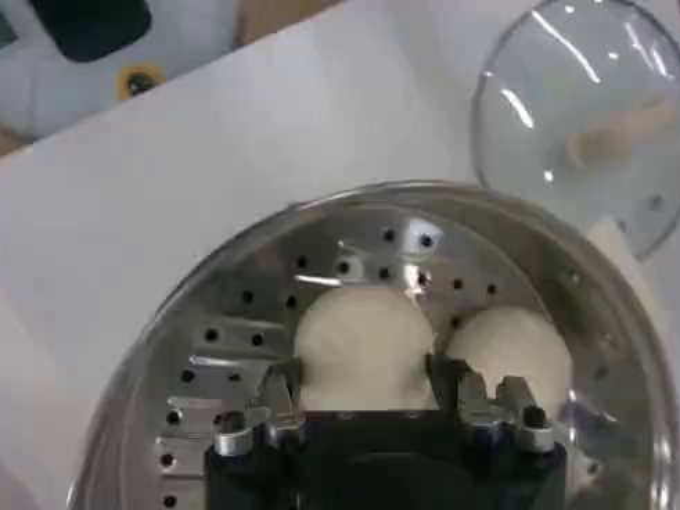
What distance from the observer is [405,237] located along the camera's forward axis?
264 millimetres

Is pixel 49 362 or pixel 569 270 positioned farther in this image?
pixel 49 362

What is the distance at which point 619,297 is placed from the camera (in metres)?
0.225

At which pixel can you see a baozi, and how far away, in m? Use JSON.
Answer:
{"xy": [364, 340], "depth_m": 0.188}

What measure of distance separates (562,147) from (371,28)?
9.09 inches

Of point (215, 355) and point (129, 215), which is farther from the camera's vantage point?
point (129, 215)

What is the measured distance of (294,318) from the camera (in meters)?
0.252

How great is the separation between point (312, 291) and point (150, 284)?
0.185 m

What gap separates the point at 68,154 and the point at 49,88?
575mm

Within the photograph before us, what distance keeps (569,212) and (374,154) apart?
22.2 cm

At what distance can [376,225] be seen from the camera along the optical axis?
26.0cm

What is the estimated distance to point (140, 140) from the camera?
37.1 centimetres

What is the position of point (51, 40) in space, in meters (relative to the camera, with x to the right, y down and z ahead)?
(-0.500, -0.371, 0.787)

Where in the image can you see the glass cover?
(589, 118)

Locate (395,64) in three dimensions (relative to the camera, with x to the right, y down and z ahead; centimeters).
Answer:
(5.2, -17.8, 42.2)

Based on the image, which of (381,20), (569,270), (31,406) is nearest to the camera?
(569,270)

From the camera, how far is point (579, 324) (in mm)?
258

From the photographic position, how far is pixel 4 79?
0.784 m

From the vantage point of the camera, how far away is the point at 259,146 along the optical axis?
39.3 centimetres
